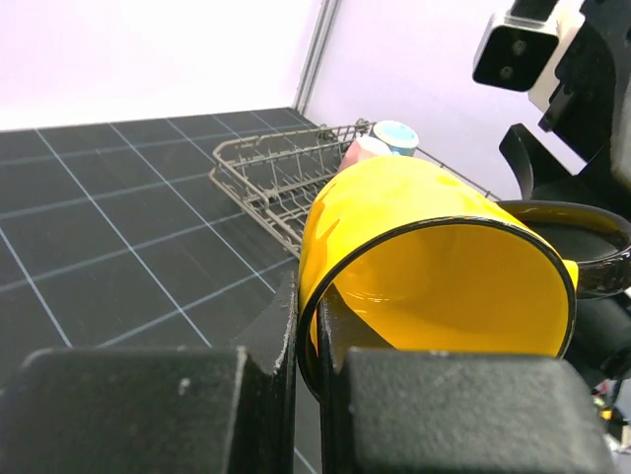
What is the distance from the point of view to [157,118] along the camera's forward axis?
71.3 cm

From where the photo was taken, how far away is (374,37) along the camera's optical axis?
831mm

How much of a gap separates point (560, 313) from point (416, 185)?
6.0 centimetres

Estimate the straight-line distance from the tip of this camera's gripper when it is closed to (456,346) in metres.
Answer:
0.06

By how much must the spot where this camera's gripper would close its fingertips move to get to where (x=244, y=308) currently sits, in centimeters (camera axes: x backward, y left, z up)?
(-29.2, 7.9, -6.1)

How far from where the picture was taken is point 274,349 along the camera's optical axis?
81 millimetres

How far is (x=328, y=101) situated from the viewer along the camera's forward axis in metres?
0.96

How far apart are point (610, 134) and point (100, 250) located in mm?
475

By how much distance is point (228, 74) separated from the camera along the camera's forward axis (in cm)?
79.5

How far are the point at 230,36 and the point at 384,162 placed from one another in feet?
2.35

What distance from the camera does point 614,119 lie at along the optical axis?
0.482 feet

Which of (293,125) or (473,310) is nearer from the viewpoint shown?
(473,310)

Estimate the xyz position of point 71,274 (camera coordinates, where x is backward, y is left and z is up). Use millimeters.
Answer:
(-404, 258, -37)

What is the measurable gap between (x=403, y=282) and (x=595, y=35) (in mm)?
161

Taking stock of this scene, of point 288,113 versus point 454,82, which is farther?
point 288,113

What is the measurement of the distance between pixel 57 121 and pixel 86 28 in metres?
0.15

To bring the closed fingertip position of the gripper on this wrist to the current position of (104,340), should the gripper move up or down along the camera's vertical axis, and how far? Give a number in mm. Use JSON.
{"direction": "down", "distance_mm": 76}

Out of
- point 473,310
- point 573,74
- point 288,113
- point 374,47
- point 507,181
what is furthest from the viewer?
point 288,113

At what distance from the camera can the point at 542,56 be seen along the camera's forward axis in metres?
0.24

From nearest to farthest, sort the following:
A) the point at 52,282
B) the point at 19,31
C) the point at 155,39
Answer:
the point at 52,282 → the point at 19,31 → the point at 155,39

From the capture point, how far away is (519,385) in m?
0.03

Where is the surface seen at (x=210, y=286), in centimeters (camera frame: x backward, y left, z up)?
(-45.0, 12.3, -5.5)

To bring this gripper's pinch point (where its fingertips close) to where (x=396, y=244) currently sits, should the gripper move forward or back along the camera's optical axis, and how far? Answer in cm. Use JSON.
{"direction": "forward", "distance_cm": 2.9}

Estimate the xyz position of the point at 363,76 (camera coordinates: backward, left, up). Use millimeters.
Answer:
(-874, -106, 368)

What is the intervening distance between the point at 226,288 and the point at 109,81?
0.43m

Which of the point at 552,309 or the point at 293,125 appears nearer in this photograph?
the point at 552,309

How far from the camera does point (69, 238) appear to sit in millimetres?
439
